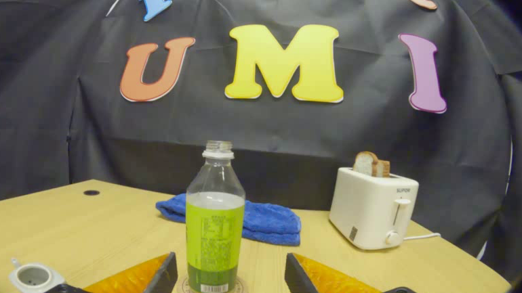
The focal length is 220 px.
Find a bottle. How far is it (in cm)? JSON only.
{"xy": [214, 192], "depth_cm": 19.6}
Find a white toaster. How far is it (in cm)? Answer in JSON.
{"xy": [373, 199], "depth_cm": 32.1}
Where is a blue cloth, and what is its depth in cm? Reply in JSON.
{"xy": [271, 222], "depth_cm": 41.9}
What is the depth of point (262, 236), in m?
0.387
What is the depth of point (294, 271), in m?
0.118
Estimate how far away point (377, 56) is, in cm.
47.6
